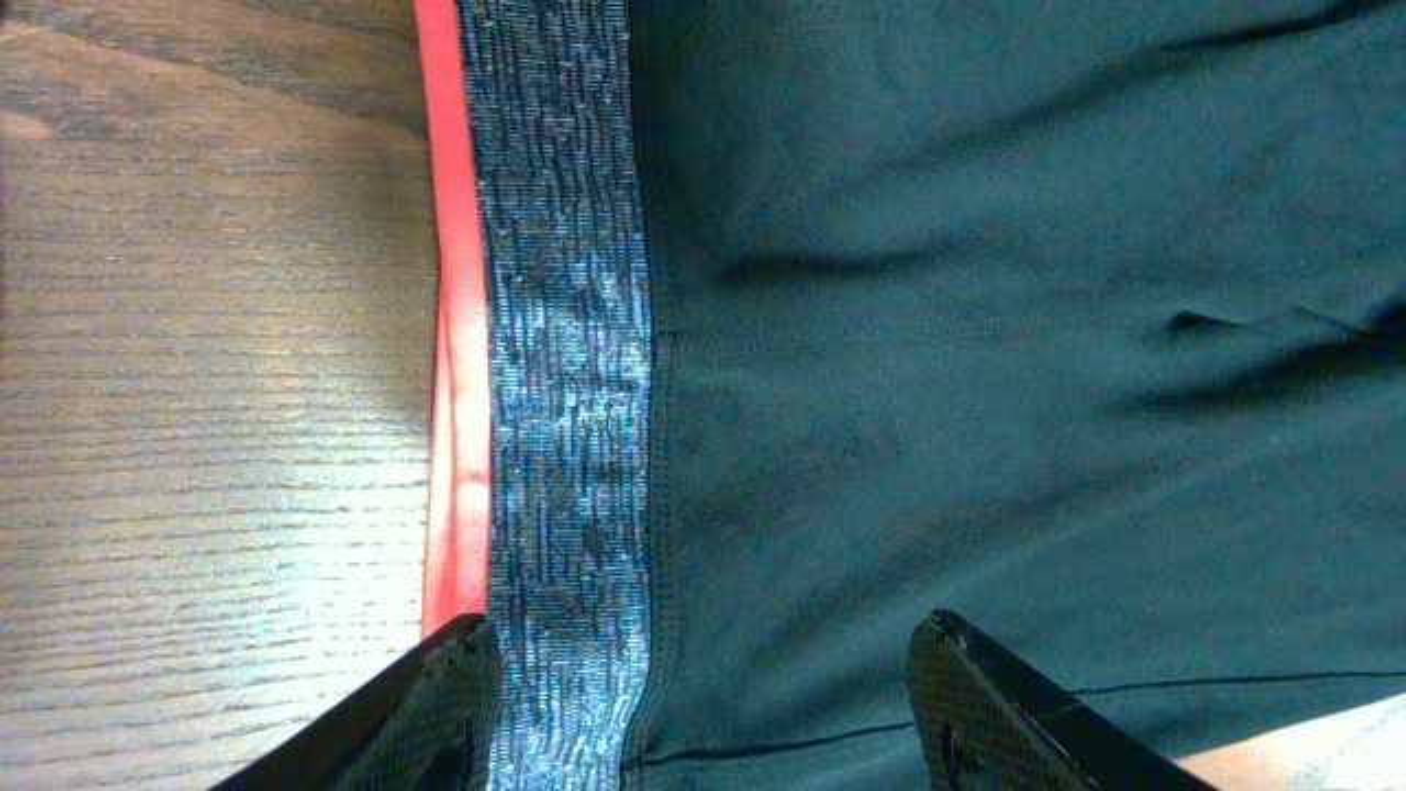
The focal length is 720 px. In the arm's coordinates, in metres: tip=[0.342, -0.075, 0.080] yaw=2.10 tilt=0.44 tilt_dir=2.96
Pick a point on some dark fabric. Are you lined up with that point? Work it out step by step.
Dark fabric: pixel (1027, 218)
Spot straight below the gripper: (602, 488)
Error right in the image ≈ 0.121 m
Error up in the image ≈ 0.070 m
Image right, in the arm's axes = (cos(yaw), sin(yaw)) = (cos(2.10), sin(2.10)) = (-0.505, 0.863)
Image up, in the arm's axes = (-sin(yaw), cos(yaw)) = (-0.863, -0.505)
Move = error right × image right + error up × image up = 0.121 × (-0.505, 0.863) + 0.070 × (-0.863, -0.505) = (-0.122, 0.069) m
Target = tip + move = (0.342, -0.075) + (-0.122, 0.069) = (0.220, -0.006) m
Distance to move = √((-0.122)² + 0.069²) = 0.140 m
Lined up (within 0.02 m)? 0.140 ≥ 0.02, so no
